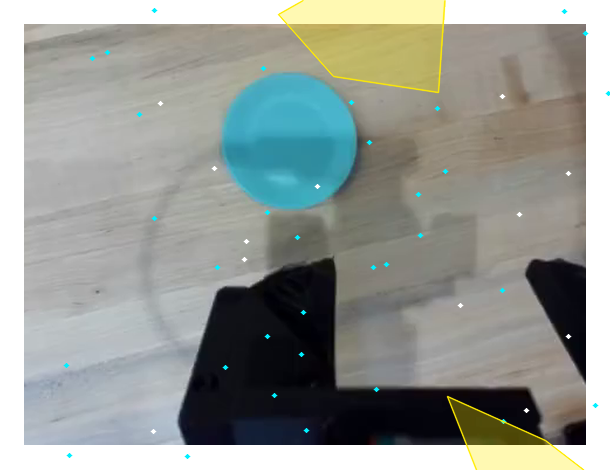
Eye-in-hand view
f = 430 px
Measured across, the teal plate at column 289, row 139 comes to 11.7cm.
